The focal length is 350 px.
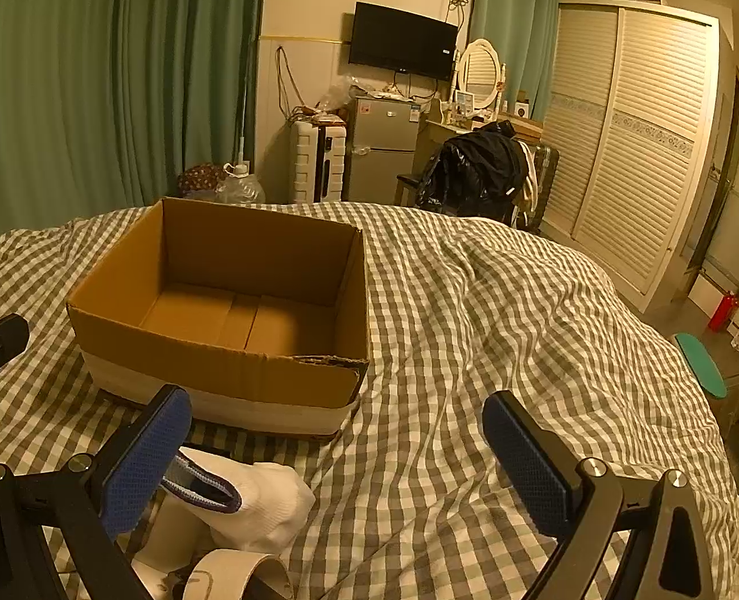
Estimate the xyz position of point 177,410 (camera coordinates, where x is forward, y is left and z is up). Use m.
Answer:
(0.087, 0.054, -0.032)

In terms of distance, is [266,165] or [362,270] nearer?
[362,270]

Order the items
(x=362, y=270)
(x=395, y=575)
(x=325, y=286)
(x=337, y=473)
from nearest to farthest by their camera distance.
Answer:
1. (x=395, y=575)
2. (x=337, y=473)
3. (x=362, y=270)
4. (x=325, y=286)

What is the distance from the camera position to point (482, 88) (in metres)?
2.154

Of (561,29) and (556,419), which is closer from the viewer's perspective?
(556,419)

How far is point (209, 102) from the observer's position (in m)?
1.877

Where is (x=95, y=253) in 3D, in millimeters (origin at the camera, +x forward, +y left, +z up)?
(393, 392, 65)

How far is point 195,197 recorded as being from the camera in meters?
1.775

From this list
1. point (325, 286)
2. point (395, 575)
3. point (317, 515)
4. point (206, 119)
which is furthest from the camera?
point (206, 119)

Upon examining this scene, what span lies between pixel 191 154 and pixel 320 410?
92.79 inches

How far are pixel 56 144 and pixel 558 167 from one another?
3.219 m

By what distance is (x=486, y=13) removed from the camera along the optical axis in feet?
6.089

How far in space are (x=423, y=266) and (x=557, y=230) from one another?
252.9 cm

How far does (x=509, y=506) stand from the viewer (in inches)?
7.36

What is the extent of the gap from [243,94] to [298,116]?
436 millimetres

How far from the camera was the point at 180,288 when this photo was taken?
366 mm

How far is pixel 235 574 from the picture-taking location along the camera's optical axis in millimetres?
124

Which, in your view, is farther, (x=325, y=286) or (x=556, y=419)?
(x=325, y=286)

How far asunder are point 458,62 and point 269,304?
2465 mm

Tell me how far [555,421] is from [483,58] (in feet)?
8.670

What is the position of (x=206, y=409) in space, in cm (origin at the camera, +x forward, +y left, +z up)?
(23.1, 11.8, -8.2)

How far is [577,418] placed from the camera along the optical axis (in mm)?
262

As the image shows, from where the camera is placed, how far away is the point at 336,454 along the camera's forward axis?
0.266 m
